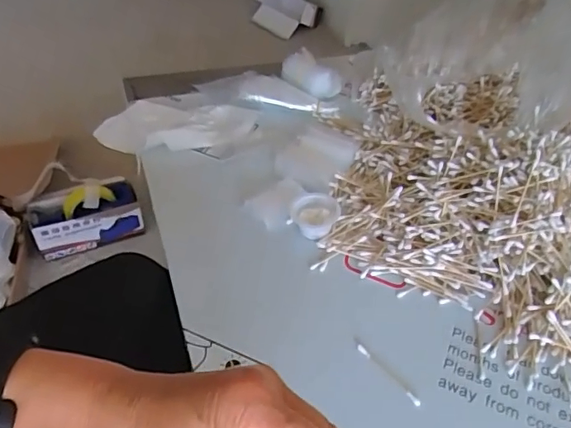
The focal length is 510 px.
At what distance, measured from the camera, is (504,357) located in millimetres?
465

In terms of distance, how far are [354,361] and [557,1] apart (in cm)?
60.8

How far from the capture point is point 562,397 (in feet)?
1.45

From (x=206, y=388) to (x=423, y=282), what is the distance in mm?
325

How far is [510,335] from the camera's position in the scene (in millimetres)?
475

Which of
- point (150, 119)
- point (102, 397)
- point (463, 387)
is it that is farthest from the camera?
point (150, 119)

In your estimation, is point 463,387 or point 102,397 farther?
point 463,387

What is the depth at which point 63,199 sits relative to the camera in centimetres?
108.1

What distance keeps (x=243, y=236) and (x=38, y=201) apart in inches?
27.26

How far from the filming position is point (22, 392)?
9.99 inches

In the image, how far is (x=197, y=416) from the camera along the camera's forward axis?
0.24 m

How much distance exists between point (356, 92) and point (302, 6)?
45.87 inches

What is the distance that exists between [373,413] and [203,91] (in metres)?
0.51

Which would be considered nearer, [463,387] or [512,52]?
[463,387]

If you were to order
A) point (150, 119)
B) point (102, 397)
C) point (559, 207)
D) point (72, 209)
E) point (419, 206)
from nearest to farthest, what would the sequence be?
point (102, 397) < point (559, 207) < point (419, 206) < point (150, 119) < point (72, 209)

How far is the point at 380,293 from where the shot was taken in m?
0.51

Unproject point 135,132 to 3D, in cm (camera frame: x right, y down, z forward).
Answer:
(-19.0, -10.3, 66.2)

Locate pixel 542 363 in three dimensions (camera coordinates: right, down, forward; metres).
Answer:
(0.237, 0.139, 0.459)

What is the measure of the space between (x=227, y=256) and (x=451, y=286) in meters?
0.24

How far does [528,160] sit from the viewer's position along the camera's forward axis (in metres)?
0.50

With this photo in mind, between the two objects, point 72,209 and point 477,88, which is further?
point 72,209

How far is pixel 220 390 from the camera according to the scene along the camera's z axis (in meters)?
0.24

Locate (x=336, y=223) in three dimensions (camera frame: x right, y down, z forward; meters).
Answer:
(0.057, 0.010, 0.564)
